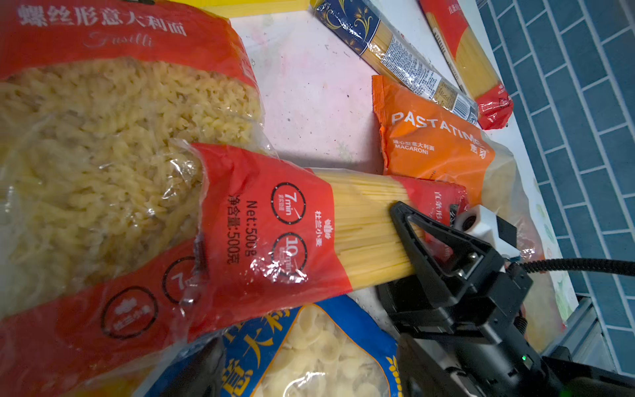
The surface at (223, 348) and the surface at (175, 238) are six centimetres apart.
The camera sees the surface at (291, 286) at a depth of twelve centimetres.
Measured point to point, the surface at (310, 59) and the surface at (291, 286) are twenty-five centimetres apart.
The front-to-back separation from the surface at (175, 238) back to the surface at (501, 360) is three centimetres.
